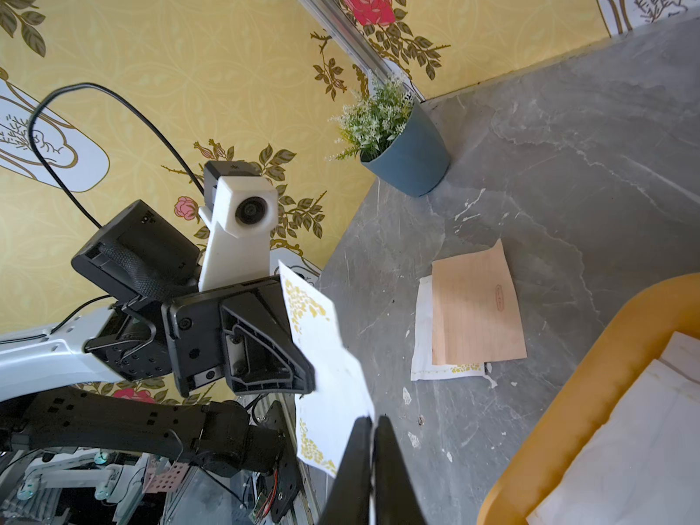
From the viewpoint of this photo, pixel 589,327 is 10.1 inches away.
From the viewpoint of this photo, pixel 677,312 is 7.3 inches away.
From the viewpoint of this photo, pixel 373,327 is 19.2 inches away.
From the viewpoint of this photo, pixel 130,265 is 8.7 inches away.
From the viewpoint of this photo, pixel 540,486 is 8.2 inches away.
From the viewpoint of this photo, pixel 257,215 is 7.1 inches away.
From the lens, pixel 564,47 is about 17.5 inches away.
